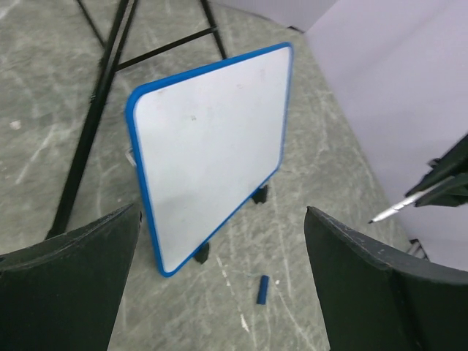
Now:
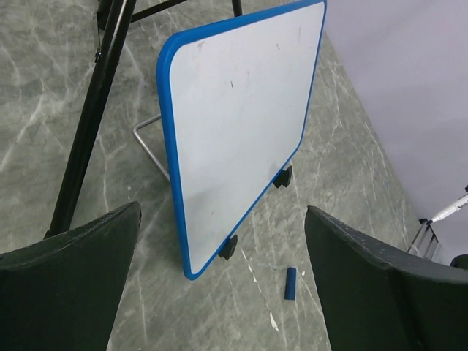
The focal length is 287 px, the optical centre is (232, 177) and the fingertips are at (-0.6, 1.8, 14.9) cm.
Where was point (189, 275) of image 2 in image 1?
[163, 272]
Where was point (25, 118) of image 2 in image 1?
[39, 143]
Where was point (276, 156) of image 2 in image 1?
[252, 175]
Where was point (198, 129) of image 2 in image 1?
[163, 153]
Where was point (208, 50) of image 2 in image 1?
[169, 94]
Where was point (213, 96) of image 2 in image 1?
[175, 127]
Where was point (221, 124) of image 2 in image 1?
[186, 149]
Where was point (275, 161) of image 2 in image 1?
[252, 180]
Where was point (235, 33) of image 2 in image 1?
[195, 80]
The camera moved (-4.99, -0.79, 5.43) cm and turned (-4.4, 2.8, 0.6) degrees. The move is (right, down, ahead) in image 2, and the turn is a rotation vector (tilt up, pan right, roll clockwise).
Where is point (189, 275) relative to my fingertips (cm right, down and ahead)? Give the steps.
Match in image 1: (163, 272)
Lens distortion: small
Corrected for the turn = (163, 272) rotated by (4.4, -2.8, -0.6) degrees = (151, 250)
Shift in x = 151 − 189 = -38 px
Pixels from centre = 151 − 232 = -81 px
Depth = (focal length × move right − pixels from centre × move ahead) / shift = (287 × (-4.99) − (-81) × 5.43) / (-38) = (-1432.13 − (-439.83)) / (-38) = -992.3 / (-38) = 26.1 cm
Right of the camera = (x − centre x) × depth / focal length = (189 − 232) × 26.1 / 287 = -3.9 cm
Down from the camera = (y − centre y) × depth / focal length = (275 − 177) × 26.1 / 287 = 8.9 cm
Offset = (right, down, depth) − fingertips = (-3.9, 8.9, 26.1) − (-0.6, 1.8, 14.9) = (-3.3, 7.1, 11.2) cm
Between the fingers? no
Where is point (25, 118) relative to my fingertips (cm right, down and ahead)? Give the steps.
Match in image 1: (39, 143)
Lens distortion: small
Corrected for the turn = (39, 143) rotated by (4.4, -2.8, -0.6) degrees = (15, 121)
Shift in x = 15 − 25 = -10 px
Pixels from centre = 15 − 232 = -217 px
Depth = (focal length × move right − pixels from centre × move ahead) / shift = (287 × (-4.99) − (-217) × 5.43) / (-10) = (-1432.13 − (-1178.31)) / (-10) = -253.82 / (-10) = 25.4 cm
Right of the camera ≈ -18.7 cm
Down from the camera ≈ -5.3 cm
Offset = (right, down, depth) − fingertips = (-18.7, -5.3, 25.4) − (-0.6, 1.8, 14.9) = (-18.1, -7.1, 10.5) cm
Between the fingers? no
